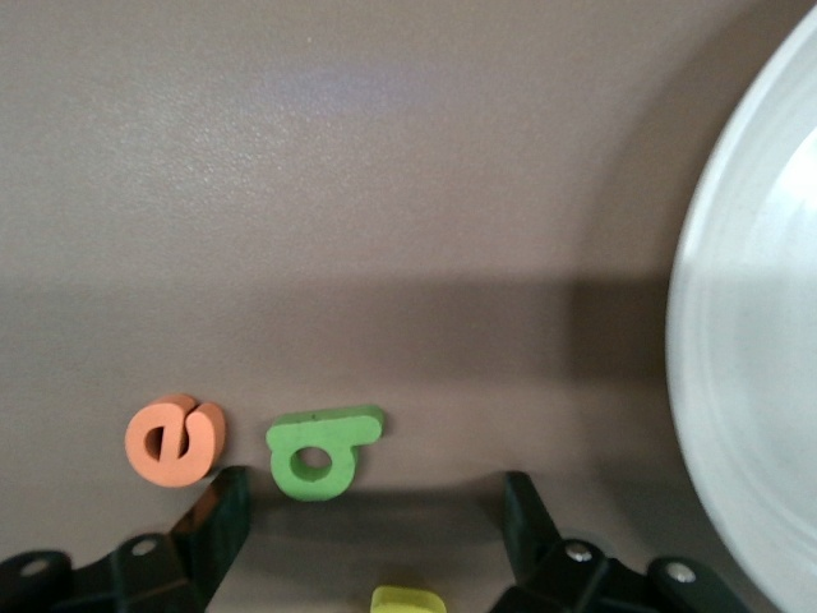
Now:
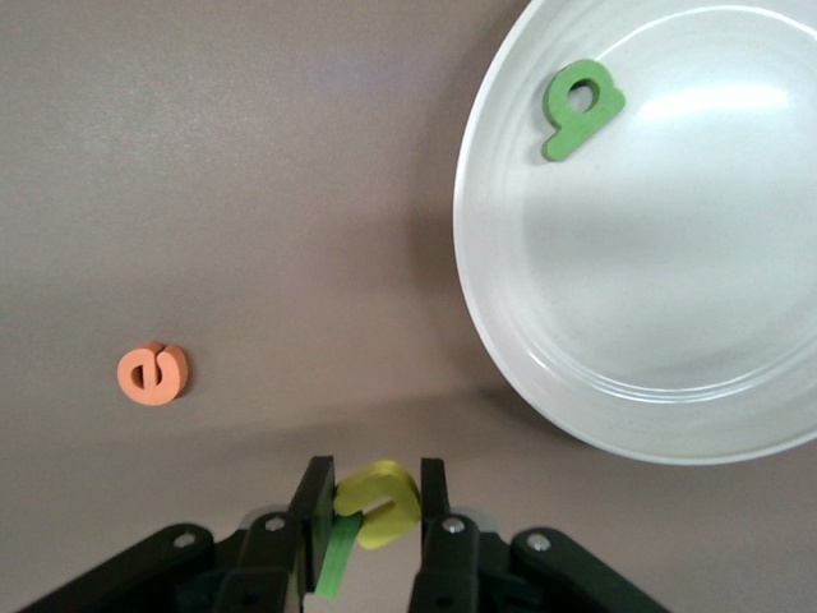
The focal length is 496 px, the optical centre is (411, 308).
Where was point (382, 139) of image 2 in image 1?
[551, 159]
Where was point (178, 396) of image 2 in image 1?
[204, 477]
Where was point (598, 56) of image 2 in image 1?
out of view
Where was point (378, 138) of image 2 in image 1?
[546, 156]
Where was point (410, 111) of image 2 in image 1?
[595, 126]
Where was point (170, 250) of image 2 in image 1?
[233, 271]
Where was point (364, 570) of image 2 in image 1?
out of view
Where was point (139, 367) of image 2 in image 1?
[159, 429]
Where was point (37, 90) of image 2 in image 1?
[100, 36]
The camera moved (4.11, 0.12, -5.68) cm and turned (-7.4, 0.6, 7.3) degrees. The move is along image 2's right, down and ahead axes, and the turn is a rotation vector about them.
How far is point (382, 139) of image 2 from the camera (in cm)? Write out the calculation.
Match in image 1: (551, 159)
Lens distortion: small
Corrected for the turn = (551, 159) rotated by (7.4, -0.6, -7.3) degrees = (527, 69)
Disparity in x = 527 - 382 = 145 px
Pixels from centre = 527 - 411 = 116 px
Depth = (focal length · move right - pixels from centre · move ahead) / disparity = (496 · 4.11 - 116 · (-5.68)) / 145 = (2038.56 - (-658.88)) / 145 = 2697.44 / 145 = 18.6 cm
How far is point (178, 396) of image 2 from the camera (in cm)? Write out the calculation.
Match in image 1: (204, 477)
Lens distortion: small
Corrected for the turn = (204, 477) rotated by (7.4, -0.6, -7.3) degrees = (224, 433)
Disparity in x = 224 - 178 = 46 px
Pixels from centre = 224 - 411 = -187 px
Depth = (focal length · move right - pixels from centre · move ahead) / disparity = (496 · 4.11 - (-187) · (-5.68)) / 46 = (2038.56 - 1062.16) / 46 = 976.4 / 46 = 21.2 cm
